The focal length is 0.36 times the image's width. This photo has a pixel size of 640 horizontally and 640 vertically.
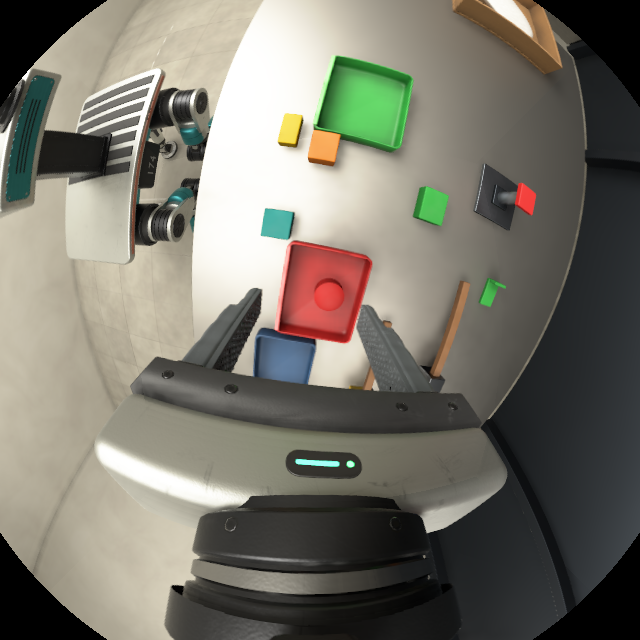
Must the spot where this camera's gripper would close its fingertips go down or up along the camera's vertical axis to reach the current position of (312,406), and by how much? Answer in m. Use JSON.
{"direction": "down", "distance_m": 0.037}

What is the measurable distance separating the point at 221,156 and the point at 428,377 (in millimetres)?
504

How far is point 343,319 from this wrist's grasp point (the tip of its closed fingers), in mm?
174

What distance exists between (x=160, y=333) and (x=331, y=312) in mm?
1373

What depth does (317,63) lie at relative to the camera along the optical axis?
0.193 m

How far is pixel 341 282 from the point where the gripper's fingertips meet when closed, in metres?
0.153

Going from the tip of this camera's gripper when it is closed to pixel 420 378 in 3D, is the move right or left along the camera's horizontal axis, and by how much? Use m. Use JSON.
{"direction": "right", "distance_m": 0.061}

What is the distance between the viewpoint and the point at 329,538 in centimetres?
2.7

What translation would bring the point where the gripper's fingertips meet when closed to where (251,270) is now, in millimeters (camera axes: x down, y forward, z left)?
(-66, 135, 98)

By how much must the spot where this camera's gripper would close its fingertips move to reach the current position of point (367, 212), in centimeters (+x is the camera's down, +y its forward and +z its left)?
(-14.5, 9.8, -7.7)

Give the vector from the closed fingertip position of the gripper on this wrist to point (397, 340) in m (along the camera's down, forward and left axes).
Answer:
(0.024, -0.059, -0.060)

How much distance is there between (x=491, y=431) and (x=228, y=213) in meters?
0.876

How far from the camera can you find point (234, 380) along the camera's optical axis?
0.073 meters

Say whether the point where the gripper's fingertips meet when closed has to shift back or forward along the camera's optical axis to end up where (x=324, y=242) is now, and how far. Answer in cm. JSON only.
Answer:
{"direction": "forward", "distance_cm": 11.8}

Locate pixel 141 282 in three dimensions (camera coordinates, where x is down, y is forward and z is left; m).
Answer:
(-0.226, 1.096, 1.078)

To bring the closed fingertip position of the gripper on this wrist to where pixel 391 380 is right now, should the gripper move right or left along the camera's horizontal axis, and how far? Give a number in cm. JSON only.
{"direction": "right", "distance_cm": 4.8}

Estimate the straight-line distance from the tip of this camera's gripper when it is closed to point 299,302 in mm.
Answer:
157

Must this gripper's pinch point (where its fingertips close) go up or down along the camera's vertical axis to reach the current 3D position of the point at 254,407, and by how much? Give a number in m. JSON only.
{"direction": "down", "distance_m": 0.036}

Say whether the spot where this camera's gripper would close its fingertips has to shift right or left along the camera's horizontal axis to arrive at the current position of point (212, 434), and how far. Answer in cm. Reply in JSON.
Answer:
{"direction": "left", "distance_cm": 2.0}

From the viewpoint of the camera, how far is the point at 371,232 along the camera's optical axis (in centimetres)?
31.9
